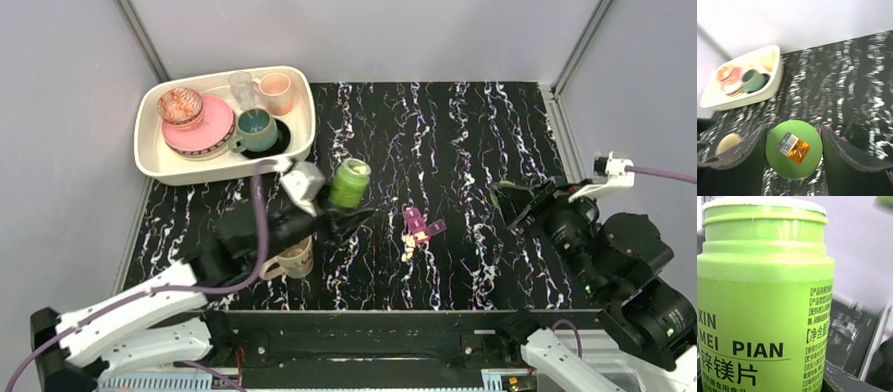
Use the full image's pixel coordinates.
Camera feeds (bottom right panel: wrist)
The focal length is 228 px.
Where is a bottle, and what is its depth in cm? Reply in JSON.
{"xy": [764, 325], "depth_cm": 6.6}
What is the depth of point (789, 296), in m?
0.064
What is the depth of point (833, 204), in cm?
63.4
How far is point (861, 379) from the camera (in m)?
0.519
